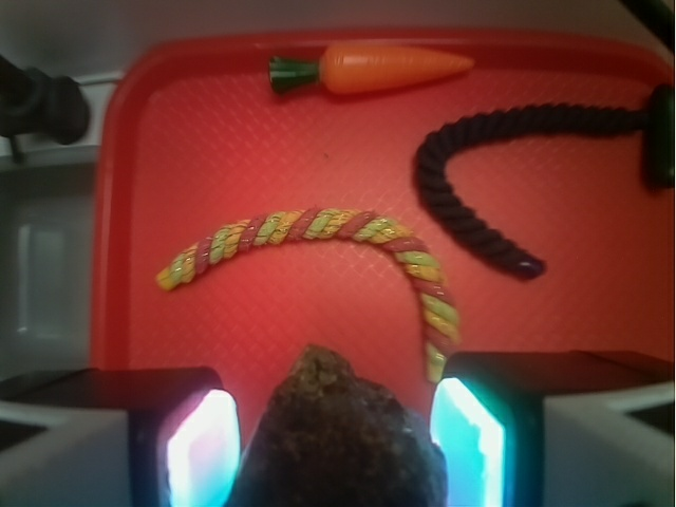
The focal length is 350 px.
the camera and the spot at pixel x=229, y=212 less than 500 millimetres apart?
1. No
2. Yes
2
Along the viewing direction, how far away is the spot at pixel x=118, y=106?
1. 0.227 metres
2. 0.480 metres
1
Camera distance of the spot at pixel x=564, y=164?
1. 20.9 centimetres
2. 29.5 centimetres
1
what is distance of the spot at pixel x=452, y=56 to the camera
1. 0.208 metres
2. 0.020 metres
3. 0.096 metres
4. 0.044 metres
1
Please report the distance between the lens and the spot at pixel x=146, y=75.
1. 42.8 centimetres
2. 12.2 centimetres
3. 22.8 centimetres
3
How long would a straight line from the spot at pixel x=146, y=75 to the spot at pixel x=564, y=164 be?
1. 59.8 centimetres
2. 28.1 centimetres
2
